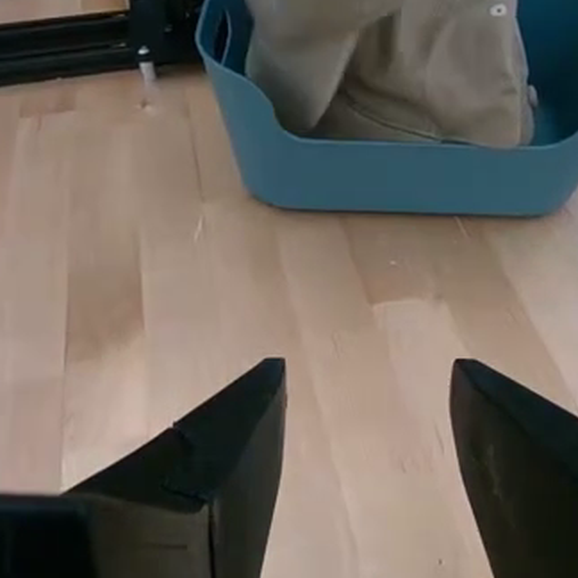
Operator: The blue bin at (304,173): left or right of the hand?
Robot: left
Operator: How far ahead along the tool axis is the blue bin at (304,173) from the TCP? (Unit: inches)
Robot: 10.9 in
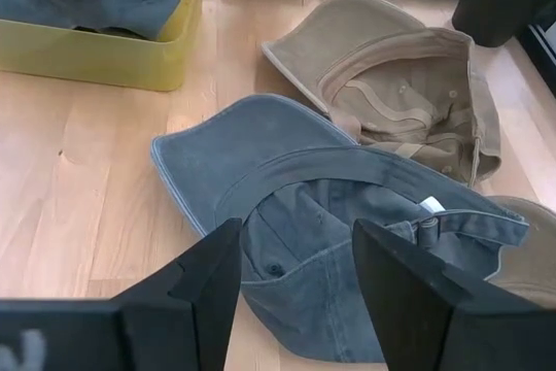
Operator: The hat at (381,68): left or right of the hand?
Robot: right
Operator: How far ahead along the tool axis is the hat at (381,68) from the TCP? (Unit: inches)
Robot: 12.2 in
